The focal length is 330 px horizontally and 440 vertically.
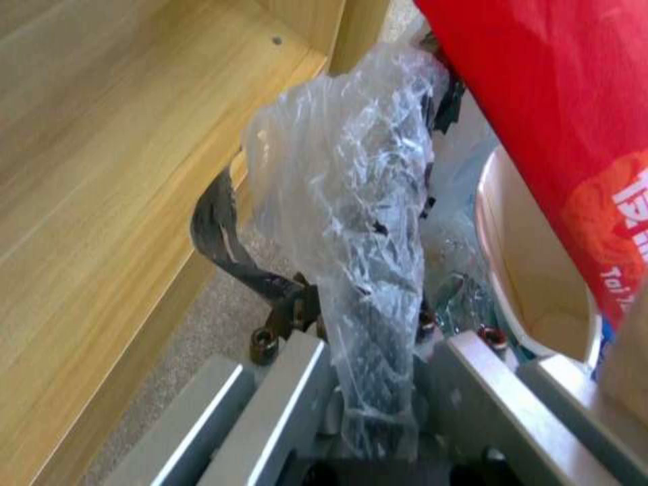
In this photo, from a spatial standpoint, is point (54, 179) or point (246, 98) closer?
point (54, 179)

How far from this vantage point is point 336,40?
0.485 meters

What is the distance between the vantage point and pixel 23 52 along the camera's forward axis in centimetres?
36.0

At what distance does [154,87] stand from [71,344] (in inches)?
9.07

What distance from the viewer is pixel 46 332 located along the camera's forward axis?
0.266 metres

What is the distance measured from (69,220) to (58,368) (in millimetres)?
104

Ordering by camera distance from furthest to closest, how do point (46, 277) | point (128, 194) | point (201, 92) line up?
point (201, 92), point (128, 194), point (46, 277)

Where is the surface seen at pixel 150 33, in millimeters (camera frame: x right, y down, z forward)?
(-217, -201, 413)

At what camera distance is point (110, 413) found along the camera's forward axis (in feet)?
0.998

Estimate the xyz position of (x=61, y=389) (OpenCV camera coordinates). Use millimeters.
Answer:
(-205, 85, 255)

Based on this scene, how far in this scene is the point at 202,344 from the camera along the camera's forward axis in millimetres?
379

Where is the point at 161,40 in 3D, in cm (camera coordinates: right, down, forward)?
(-20.3, -19.3, 41.2)

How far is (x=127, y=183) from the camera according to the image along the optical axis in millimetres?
330

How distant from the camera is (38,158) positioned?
0.319 metres

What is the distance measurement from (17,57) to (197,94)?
18.7cm

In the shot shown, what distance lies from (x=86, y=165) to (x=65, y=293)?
10.4 cm

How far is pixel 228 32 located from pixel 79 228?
26.8cm

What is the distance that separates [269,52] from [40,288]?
0.330m

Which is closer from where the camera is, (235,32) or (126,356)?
(126,356)

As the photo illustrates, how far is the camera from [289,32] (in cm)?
47.4

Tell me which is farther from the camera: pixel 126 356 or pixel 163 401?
pixel 163 401

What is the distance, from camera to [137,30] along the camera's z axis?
0.409 metres

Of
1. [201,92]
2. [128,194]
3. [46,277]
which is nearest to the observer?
[46,277]
